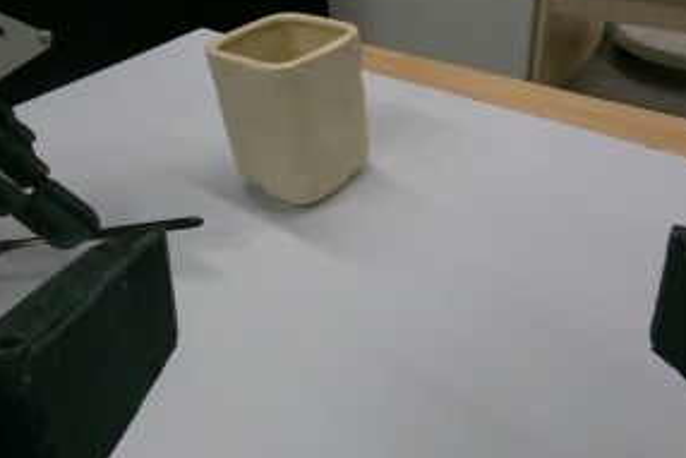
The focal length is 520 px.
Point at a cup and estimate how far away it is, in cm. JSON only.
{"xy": [305, 68], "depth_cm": 30.3}
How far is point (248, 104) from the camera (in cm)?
32.4
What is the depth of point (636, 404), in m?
0.236
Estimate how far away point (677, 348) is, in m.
0.091
